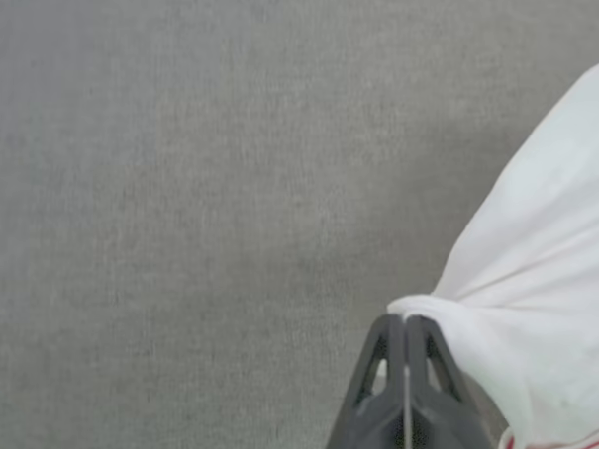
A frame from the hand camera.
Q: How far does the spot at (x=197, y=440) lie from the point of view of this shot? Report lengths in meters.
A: 0.205 meters from the camera.
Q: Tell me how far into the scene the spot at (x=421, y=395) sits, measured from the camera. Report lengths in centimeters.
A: 7.4 centimeters.
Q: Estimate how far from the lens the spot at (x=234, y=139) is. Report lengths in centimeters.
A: About 25.2 centimeters from the camera.
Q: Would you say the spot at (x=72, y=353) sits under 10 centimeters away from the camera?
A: No
